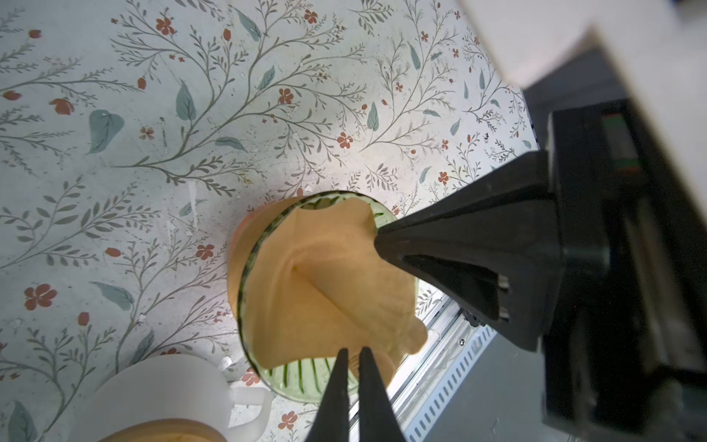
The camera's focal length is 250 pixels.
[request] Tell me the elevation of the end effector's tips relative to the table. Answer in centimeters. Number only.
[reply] 17.8
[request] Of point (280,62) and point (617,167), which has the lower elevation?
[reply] point (280,62)
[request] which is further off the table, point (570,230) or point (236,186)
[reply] point (570,230)
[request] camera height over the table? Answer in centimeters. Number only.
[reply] 26.2
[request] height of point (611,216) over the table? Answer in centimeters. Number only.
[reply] 23.3
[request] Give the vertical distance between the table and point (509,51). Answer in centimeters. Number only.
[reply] 23.5
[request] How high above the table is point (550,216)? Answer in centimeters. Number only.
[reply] 22.4
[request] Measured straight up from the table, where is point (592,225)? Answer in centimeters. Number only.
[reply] 23.2
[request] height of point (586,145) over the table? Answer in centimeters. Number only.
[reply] 22.4
